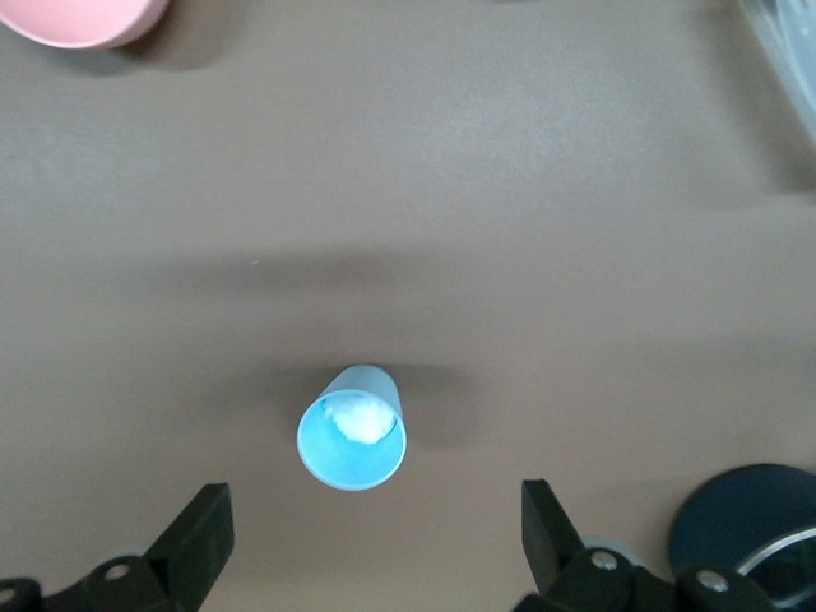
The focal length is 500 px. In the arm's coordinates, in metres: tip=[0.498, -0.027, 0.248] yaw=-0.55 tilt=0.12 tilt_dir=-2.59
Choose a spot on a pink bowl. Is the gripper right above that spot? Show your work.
Pink bowl: at (69, 24)
Going straight down, the gripper lands at: (410, 314)
Gap right in the image: about -0.234 m
Gap up in the image: about 0.215 m
Image right, in the arm's axes = (cos(yaw), sin(yaw)) = (cos(-0.55), sin(-0.55)) = (0.853, -0.523)
Image up, in the arm's axes = (-sin(yaw), cos(yaw)) = (0.523, 0.853)
Move = gap right * image right + gap up * image up = -0.234 * (0.853, -0.523) + 0.215 * (0.523, 0.853) = (-0.087, 0.306) m
Goal = tip + move = (0.498, -0.027) + (-0.087, 0.306) = (0.411, 0.279) m
Length of the move = sqrt((-0.087)^2 + 0.306^2) = 0.318 m
Lined up (within 0.02 m)? 0.318 >= 0.02, so no
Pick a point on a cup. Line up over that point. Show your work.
Cup: at (352, 439)
Going straight down, the gripper lands at: (410, 314)
Gap right in the image: about -0.048 m
Gap up in the image: about -0.098 m
Image right, in the arm's axes = (cos(yaw), sin(yaw)) = (cos(-0.55), sin(-0.55)) = (0.853, -0.523)
Image up, in the arm's axes = (-sin(yaw), cos(yaw)) = (0.523, 0.853)
Move = gap right * image right + gap up * image up = -0.048 * (0.853, -0.523) + (-0.098) * (0.523, 0.853) = (-0.092, -0.058) m
Goal = tip + move = (0.498, -0.027) + (-0.092, -0.058) = (0.406, -0.085) m
Length of the move = sqrt((-0.092)^2 + (-0.058)^2) = 0.109 m
Already lined up (within 0.02 m)? 0.109 >= 0.02, so no
